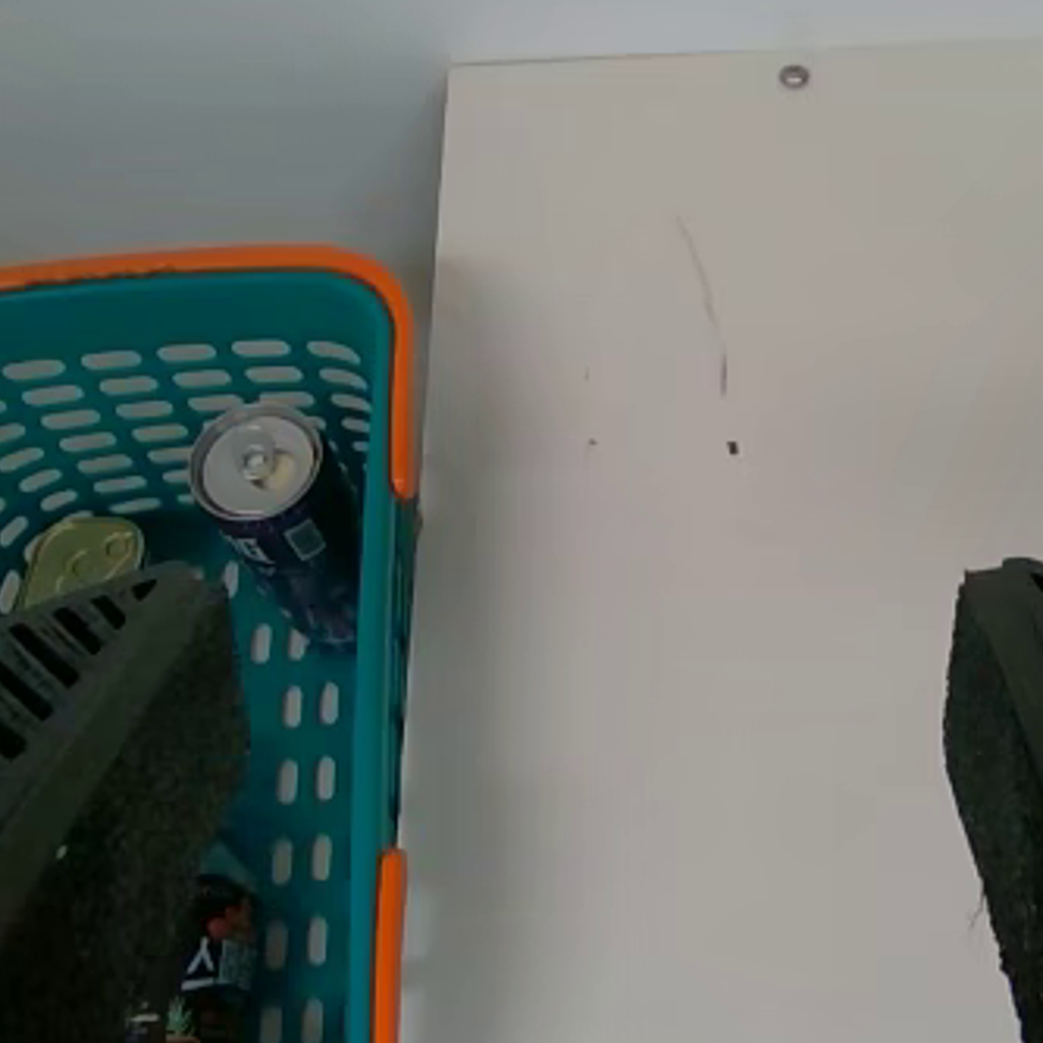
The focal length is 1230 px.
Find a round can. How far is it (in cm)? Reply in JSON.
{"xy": [277, 490], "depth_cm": 48.3}
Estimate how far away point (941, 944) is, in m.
0.41
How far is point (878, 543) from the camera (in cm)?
48.0
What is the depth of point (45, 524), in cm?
60.3
